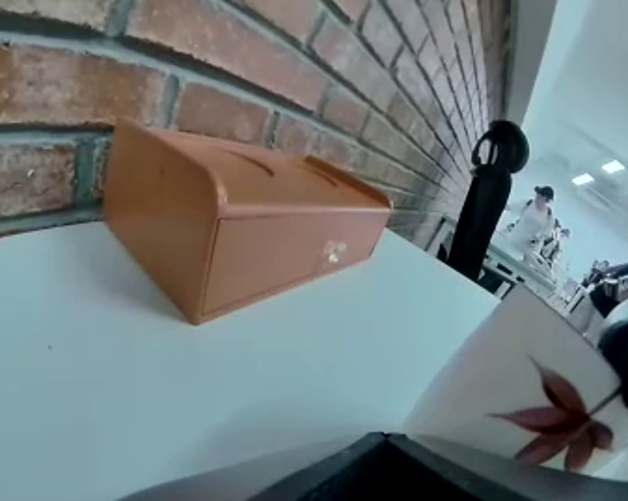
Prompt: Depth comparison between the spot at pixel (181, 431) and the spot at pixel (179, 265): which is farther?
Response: spot at pixel (179, 265)

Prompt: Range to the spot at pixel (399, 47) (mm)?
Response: 393

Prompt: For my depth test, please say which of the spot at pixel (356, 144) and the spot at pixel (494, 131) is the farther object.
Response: spot at pixel (494, 131)

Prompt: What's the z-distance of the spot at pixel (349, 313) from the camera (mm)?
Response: 224

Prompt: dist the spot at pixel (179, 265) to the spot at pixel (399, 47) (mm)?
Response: 452

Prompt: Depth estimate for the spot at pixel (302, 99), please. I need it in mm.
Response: 327

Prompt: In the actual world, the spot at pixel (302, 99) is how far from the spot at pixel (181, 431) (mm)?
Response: 340

